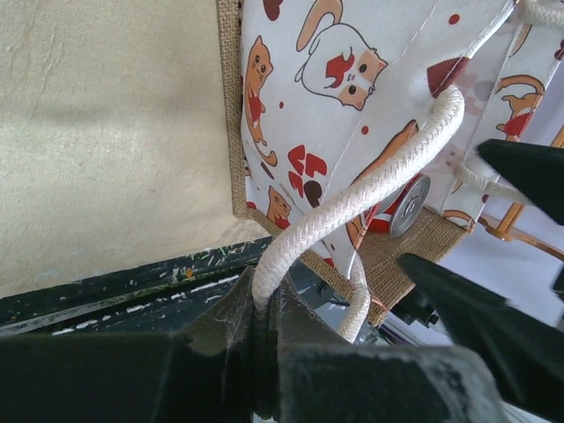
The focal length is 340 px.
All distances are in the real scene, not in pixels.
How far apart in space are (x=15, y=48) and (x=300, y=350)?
0.18 metres

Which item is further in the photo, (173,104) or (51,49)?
(173,104)

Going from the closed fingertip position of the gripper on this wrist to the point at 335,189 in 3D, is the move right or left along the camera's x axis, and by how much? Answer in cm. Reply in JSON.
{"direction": "right", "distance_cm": 3.1}

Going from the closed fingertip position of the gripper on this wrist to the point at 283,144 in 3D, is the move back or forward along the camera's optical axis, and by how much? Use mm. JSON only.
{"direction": "forward", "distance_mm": 36}

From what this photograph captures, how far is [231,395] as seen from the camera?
0.176 ft

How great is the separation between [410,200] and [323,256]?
10.1 cm

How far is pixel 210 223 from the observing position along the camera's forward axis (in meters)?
0.29

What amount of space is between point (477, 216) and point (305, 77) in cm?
19.7

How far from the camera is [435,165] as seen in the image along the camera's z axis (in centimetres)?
28.0

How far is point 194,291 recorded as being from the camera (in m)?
0.31

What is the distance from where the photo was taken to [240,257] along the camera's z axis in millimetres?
350

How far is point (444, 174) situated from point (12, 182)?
290 mm

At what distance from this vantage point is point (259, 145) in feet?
0.67

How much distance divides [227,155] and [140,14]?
11.1 centimetres

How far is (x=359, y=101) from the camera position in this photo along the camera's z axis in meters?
0.14

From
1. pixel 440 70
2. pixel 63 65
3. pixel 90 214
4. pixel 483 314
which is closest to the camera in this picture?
pixel 440 70

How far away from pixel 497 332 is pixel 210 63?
209 millimetres

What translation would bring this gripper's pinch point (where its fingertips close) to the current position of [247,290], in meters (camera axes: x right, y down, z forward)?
(-0.004, -0.001, -0.039)

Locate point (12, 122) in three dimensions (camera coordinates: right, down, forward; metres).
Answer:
(-0.127, -0.043, 0.157)

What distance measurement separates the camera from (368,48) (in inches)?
5.30

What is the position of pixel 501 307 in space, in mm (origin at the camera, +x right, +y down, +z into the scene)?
(85, 37, 134)

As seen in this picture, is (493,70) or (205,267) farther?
(205,267)

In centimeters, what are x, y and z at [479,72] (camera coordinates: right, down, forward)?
(13.5, -9.9, 23.6)

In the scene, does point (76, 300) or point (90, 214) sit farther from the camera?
point (76, 300)

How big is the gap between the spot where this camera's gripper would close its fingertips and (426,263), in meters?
0.07

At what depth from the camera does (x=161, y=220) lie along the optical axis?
9.79 inches

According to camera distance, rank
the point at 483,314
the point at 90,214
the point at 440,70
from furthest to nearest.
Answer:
the point at 90,214 → the point at 483,314 → the point at 440,70
